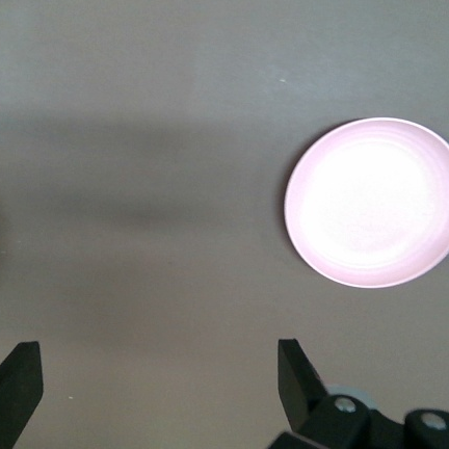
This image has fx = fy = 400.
Determine the axial distance between the fingertips and the pink plate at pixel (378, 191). [inches] A rough figure will do. -> About 12 inches.
what's the side-to-side gap from the fingers to the pink plate
[inches] A rough figure will do. -> 9 inches to the right, roughly.
image from the wrist: is it up or down to get on the pink plate -> Camera frame says up.
